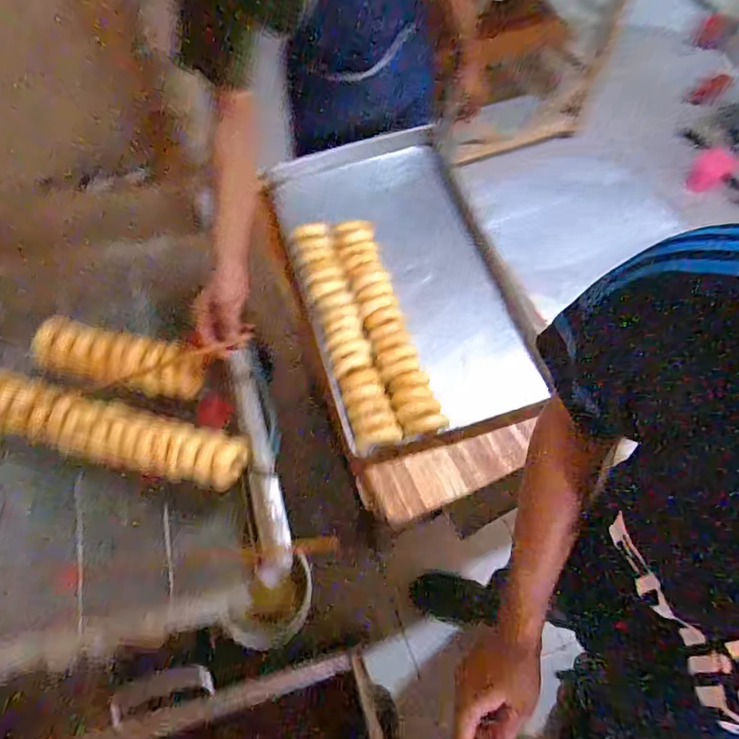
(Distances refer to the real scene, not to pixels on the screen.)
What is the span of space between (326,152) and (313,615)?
91.9cm

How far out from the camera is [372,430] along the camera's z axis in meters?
0.809

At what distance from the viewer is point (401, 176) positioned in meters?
1.168

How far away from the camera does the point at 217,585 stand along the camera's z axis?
2.353 ft

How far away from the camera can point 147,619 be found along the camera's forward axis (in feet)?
2.278

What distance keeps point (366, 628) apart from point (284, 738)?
0.160 m

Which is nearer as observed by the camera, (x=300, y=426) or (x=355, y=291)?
(x=300, y=426)

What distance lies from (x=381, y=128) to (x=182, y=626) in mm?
992

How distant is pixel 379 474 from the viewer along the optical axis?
2.642 feet

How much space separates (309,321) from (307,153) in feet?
1.489

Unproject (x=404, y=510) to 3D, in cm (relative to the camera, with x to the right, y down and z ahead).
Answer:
(5.4, 21.9, 78.8)

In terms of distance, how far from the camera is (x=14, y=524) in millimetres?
806

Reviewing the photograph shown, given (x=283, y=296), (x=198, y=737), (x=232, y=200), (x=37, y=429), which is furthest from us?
(x=232, y=200)

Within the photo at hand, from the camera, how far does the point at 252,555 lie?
73.3 cm

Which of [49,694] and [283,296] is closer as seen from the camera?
[49,694]

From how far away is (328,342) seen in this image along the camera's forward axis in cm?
87.0

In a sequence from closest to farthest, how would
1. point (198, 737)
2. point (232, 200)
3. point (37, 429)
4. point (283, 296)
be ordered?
point (198, 737)
point (37, 429)
point (283, 296)
point (232, 200)

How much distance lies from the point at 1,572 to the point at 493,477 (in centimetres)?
78.8

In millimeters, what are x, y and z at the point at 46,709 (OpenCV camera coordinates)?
(-399, 421, 615)

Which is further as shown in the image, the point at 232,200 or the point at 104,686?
the point at 232,200

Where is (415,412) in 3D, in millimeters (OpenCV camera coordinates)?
(74, 69, 820)

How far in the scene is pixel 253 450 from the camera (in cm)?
78.0
